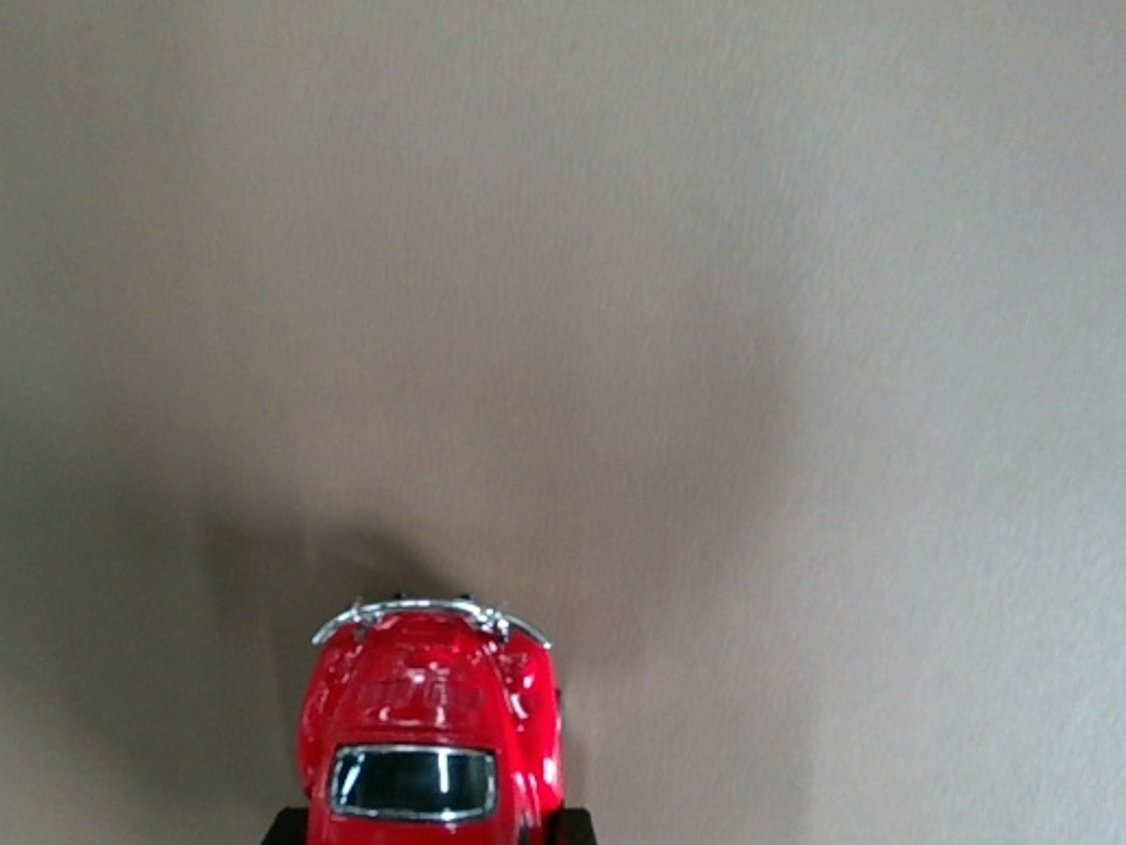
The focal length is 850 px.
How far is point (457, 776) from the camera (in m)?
0.126
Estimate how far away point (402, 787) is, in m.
0.125
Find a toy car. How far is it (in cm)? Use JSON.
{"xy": [430, 704], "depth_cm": 12.9}
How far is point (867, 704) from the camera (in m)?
0.143
